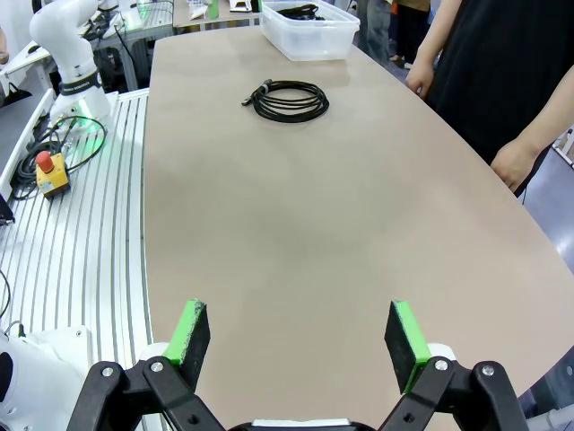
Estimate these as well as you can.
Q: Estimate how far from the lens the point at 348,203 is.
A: 0.447 m
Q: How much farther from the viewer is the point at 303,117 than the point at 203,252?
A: 0.187 m
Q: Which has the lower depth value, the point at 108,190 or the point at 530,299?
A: the point at 530,299
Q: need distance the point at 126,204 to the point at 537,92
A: 0.920 m
